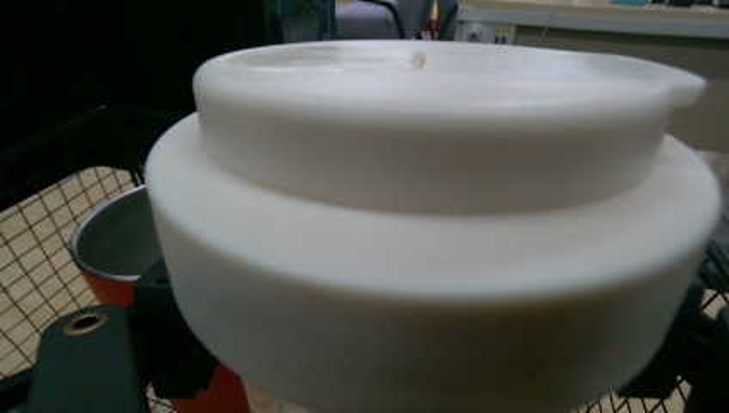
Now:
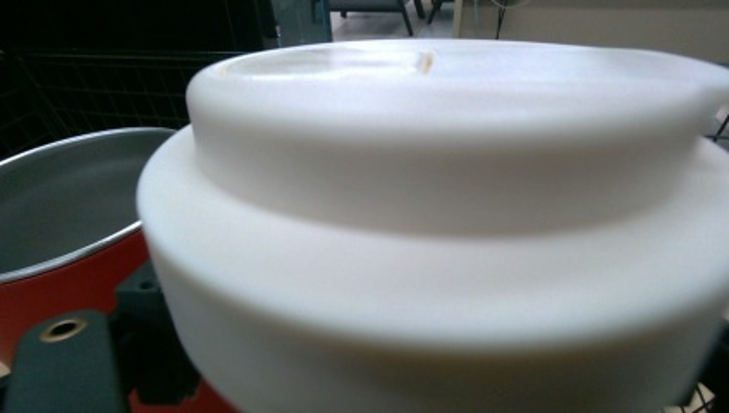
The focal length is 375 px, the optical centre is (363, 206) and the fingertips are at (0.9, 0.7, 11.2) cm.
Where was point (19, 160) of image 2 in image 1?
[114, 203]
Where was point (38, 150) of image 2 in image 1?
[127, 194]
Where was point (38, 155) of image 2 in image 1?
[127, 198]
